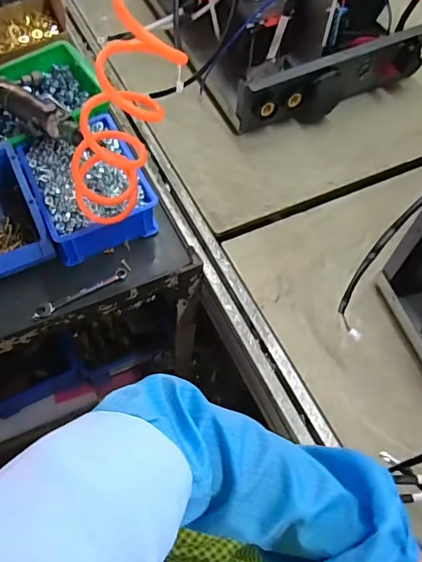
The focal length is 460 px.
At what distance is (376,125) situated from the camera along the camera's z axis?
0.826 metres

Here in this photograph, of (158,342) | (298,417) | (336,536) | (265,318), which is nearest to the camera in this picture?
(336,536)

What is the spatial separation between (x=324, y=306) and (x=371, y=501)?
0.328 m

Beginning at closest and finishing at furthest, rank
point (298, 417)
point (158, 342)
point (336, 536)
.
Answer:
point (336, 536) → point (298, 417) → point (158, 342)

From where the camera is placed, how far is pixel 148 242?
663 millimetres

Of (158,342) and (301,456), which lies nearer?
(301,456)

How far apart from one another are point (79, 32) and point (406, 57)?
0.596 meters

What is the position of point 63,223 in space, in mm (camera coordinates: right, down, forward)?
(-196, -74, 590)

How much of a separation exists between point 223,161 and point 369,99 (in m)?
0.283

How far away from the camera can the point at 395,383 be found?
581 mm

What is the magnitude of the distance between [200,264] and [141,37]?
29.9 cm

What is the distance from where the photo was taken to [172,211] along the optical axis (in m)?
0.702

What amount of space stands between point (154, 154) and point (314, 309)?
0.359 m

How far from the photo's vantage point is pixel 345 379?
575 mm

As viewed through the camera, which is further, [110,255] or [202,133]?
[202,133]

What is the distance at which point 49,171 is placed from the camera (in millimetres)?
626

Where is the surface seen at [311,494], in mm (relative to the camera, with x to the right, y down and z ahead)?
(70, 154, 331)

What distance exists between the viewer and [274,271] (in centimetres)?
65.4

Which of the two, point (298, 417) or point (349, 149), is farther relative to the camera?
point (349, 149)

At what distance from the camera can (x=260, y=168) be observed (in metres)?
0.759

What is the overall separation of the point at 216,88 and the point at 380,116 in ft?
0.894

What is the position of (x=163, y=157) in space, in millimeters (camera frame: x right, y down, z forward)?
(-82, -196, 762)

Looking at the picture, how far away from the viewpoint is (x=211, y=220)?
27.46 inches
